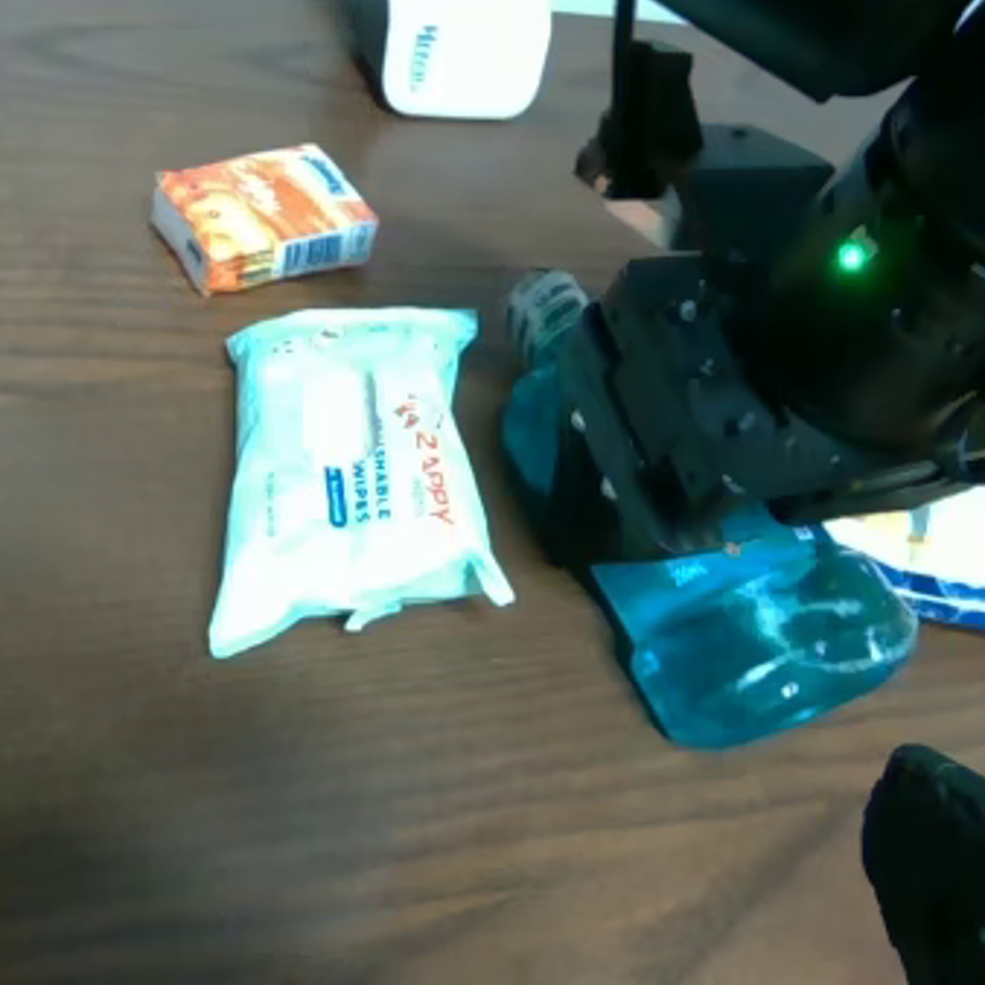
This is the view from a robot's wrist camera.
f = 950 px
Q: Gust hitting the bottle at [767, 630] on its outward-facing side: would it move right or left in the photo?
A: left
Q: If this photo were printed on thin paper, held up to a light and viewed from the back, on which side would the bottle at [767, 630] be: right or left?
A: left
